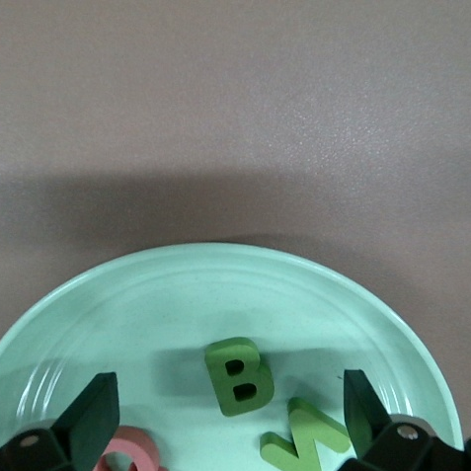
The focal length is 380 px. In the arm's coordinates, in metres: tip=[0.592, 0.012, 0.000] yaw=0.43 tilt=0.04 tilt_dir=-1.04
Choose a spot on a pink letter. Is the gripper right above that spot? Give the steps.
Pink letter: at (132, 455)
Where the gripper would land: (230, 377)
Error right in the image ≈ -0.043 m
Error up in the image ≈ -0.033 m
Image right, in the arm's axes = (cos(yaw), sin(yaw)) = (cos(0.43), sin(0.43)) = (0.909, 0.417)
Image up, in the arm's axes = (-sin(yaw), cos(yaw)) = (-0.417, 0.909)
Move = error right × image right + error up × image up = -0.043 × (0.909, 0.417) + (-0.033) × (-0.417, 0.909) = (-0.025, -0.048) m
New position = tip + move = (0.592, 0.012) + (-0.025, -0.048) = (0.567, -0.036) m
Length of the move = √((-0.025)² + (-0.048)²) = 0.054 m
Lined up (within 0.02 m)? 0.054 ≥ 0.02, so no
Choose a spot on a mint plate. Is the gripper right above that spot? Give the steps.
Mint plate: at (166, 307)
Where the gripper would land: (230, 377)
Error right in the image ≈ -0.026 m
Error up in the image ≈ 0.032 m
Image right, in the arm's axes = (cos(yaw), sin(yaw)) = (cos(0.43), sin(0.43)) = (0.909, 0.417)
Image up, in the arm's axes = (-sin(yaw), cos(yaw)) = (-0.417, 0.909)
Move = error right × image right + error up × image up = -0.026 × (0.909, 0.417) + 0.032 × (-0.417, 0.909) = (-0.037, 0.018) m
New position = tip + move = (0.592, 0.012) + (-0.037, 0.018) = (0.555, 0.030) m
Length of the move = √((-0.037)² + 0.018²) = 0.041 m
Lined up (within 0.02 m)? 0.041 ≥ 0.02, so no
